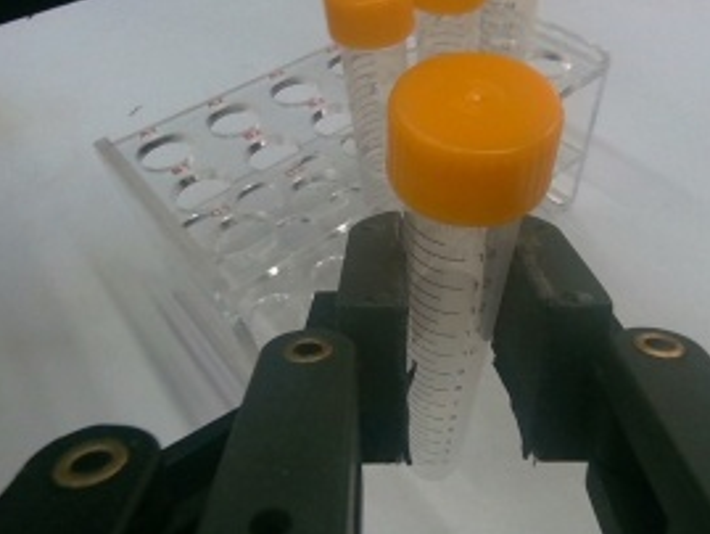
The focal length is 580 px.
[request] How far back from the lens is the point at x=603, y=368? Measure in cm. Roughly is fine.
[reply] I'd estimate 7 cm.
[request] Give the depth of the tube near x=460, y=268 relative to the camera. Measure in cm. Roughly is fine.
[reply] The depth is 7 cm.
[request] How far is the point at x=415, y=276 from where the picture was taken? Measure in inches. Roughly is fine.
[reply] That's 3 in.
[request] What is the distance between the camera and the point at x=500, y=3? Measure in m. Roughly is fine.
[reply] Estimated at 0.16 m.
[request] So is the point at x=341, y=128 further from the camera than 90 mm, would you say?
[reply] Yes
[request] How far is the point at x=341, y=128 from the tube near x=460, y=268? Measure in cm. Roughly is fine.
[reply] Straight line: 12 cm.
